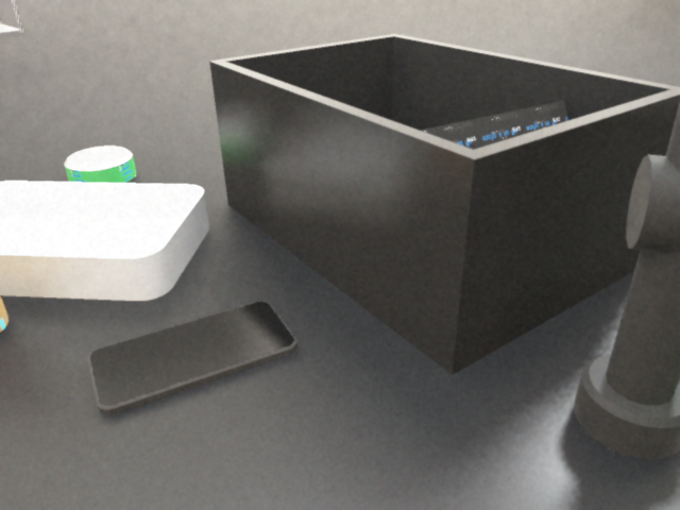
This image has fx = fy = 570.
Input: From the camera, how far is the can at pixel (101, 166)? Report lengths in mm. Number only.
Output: 725
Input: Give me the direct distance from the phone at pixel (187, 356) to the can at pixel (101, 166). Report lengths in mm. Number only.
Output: 392
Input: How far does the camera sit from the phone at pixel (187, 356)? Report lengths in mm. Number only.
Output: 438
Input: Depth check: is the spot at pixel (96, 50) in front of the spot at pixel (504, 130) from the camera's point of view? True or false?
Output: false
